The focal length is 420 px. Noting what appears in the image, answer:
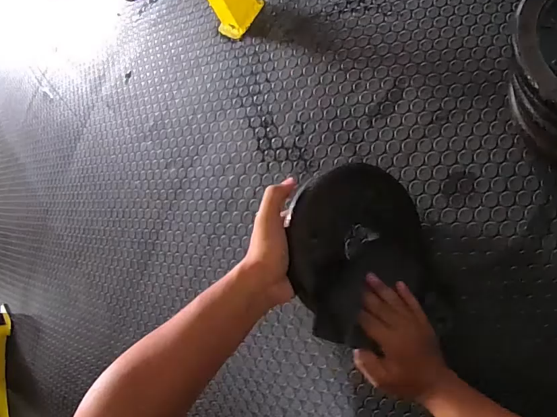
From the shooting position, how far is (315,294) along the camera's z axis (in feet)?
1.456

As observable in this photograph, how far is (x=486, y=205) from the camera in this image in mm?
486

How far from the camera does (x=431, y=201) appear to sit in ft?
1.721

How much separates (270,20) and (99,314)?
0.688 m

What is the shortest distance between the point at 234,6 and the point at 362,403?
66.9cm

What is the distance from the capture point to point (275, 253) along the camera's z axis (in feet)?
1.359

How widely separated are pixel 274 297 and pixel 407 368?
0.535 ft

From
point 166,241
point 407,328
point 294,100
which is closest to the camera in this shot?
point 407,328

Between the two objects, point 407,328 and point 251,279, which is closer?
point 251,279

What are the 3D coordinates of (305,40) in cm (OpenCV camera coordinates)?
(3.4, -27.8, 65.5)

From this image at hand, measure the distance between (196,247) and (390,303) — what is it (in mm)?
372

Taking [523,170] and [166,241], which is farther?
[166,241]

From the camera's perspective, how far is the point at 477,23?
51.5 centimetres

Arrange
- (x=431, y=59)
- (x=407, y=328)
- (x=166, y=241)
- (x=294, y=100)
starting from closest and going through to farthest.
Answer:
(x=407, y=328), (x=431, y=59), (x=294, y=100), (x=166, y=241)

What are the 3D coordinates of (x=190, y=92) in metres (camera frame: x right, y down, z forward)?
(-0.179, -0.213, 0.768)

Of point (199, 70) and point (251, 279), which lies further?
point (199, 70)

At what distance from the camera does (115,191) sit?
2.786 ft

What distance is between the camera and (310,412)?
585 mm

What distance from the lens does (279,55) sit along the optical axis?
0.677 meters

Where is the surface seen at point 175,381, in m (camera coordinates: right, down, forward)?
(-0.099, 0.146, 0.334)

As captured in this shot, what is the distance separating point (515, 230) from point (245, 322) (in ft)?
1.143

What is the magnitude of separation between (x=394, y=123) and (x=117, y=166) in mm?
600

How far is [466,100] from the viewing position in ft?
1.690
